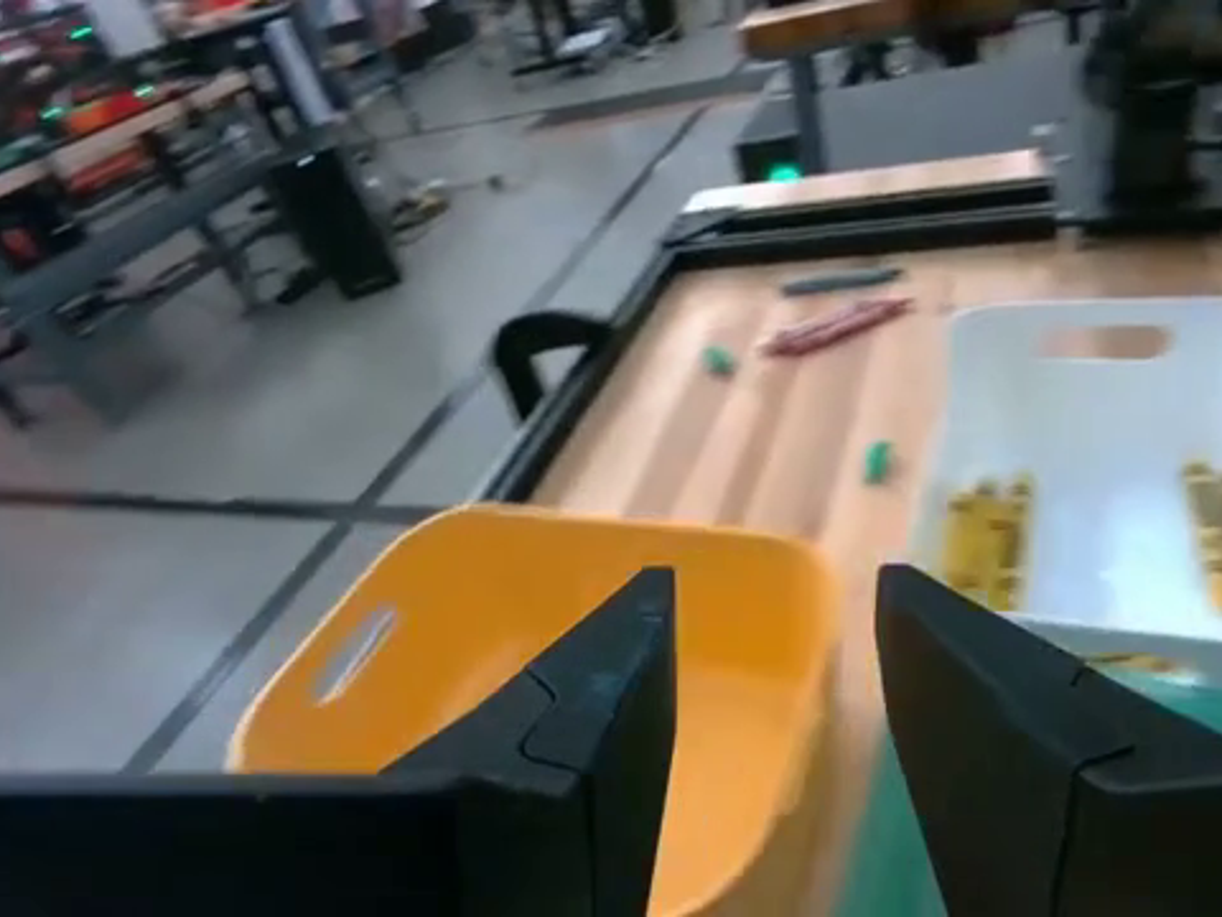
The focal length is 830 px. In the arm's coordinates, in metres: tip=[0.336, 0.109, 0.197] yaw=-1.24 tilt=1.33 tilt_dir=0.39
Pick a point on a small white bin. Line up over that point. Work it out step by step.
Small white bin: at (1095, 421)
Where the gripper would land: below the picture
Error right in the picture ≈ 0.142 m
Error up in the picture ≈ 0.266 m
Picture right, in the arm's axes = (cos(yaw), sin(yaw)) = (cos(-1.24), sin(-1.24)) = (0.325, -0.946)
Picture up, in the arm's axes = (-sin(yaw), cos(yaw)) = (0.946, 0.325)
Move = error right × picture right + error up × picture up = 0.142 × (0.325, -0.946) + 0.266 × (0.946, 0.325) = (0.298, -0.048) m
Target = tip + move = (0.336, 0.109) + (0.298, -0.048) = (0.634, 0.061) m
Length of the move = √(0.298² + (-0.048)²) = 0.302 m
Lined up to begin with (within 0.02 m)? 0.302 ≥ 0.02, so no
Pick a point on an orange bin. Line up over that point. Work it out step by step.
Orange bin: at (495, 574)
Where the gripper would land: below the picture
Error right in the picture ≈ -0.148 m
Error up in the picture ≈ 0.206 m
Picture right, in the arm's axes = (cos(yaw), sin(yaw)) = (cos(-1.24), sin(-1.24)) = (0.325, -0.946)
Picture up, in the arm's axes = (-sin(yaw), cos(yaw)) = (0.946, 0.325)
Move = error right × picture right + error up × picture up = -0.148 × (0.325, -0.946) + 0.206 × (0.946, 0.325) = (0.147, 0.207) m
Target = tip + move = (0.336, 0.109) + (0.147, 0.207) = (0.483, 0.316) m
Length of the move = √(0.147² + 0.207²) = 0.254 m
Lined up to begin with (within 0.02 m)? 0.254 ≥ 0.02, so no
